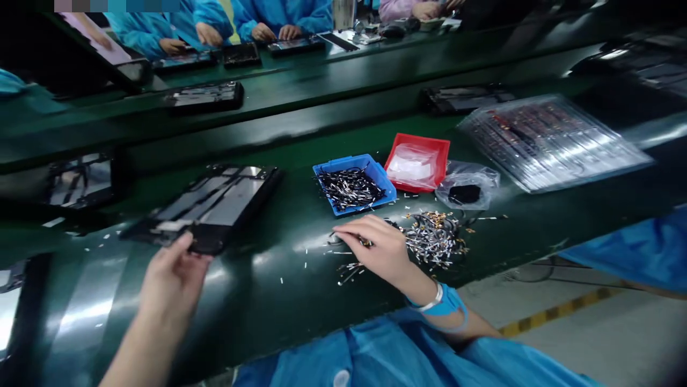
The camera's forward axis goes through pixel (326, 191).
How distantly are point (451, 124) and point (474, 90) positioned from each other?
190 millimetres

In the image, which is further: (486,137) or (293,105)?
(293,105)

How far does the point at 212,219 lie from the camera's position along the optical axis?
254 mm

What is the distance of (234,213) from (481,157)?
0.557m

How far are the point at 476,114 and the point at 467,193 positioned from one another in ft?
0.819

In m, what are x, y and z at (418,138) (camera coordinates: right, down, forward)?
(0.189, -0.146, 0.344)

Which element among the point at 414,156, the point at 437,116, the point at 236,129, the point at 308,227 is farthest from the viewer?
the point at 236,129

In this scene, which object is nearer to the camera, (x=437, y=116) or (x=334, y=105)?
(x=437, y=116)

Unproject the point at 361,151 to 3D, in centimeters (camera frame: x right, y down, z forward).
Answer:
(8.8, -13.9, 42.7)

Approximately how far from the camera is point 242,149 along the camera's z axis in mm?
456

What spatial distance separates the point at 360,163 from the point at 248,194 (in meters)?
0.241

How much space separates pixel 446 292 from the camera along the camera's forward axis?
0.218 m

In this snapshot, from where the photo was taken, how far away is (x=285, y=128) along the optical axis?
0.504 meters

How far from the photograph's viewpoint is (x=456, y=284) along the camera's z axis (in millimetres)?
270

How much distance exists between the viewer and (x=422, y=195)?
1.183 feet

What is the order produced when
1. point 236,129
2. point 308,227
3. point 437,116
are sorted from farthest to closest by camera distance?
point 236,129
point 437,116
point 308,227

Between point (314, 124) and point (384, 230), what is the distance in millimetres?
463

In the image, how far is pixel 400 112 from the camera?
491 mm

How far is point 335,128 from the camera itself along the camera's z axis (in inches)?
19.19

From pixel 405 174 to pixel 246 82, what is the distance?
2.448 feet

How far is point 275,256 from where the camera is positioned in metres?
0.306

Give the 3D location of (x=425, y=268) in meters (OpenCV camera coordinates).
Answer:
(0.167, 0.171, 0.282)
